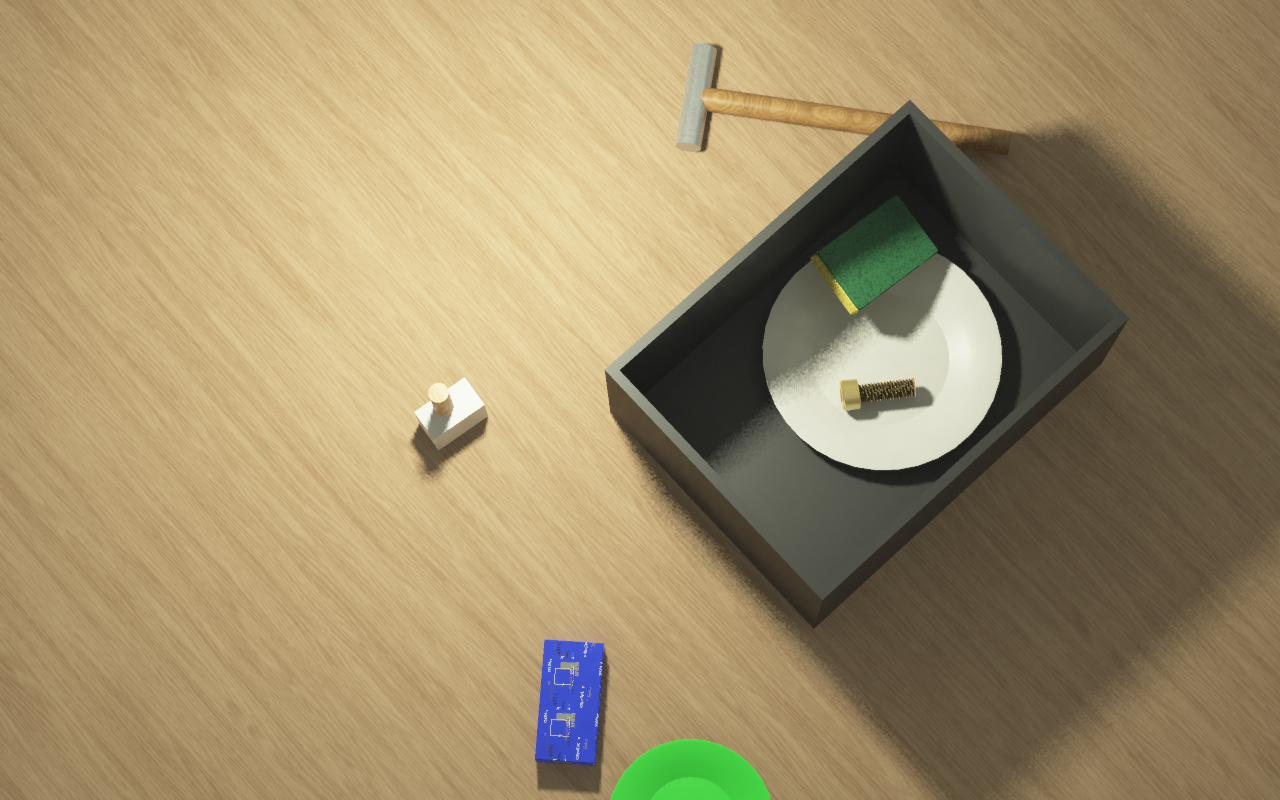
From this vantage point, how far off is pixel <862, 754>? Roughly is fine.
About 8 ft from the camera.
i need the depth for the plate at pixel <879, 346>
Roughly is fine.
Depth: 8 ft.
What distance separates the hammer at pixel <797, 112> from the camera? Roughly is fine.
Roughly 9 ft.
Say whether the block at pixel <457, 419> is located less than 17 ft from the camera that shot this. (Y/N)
Y
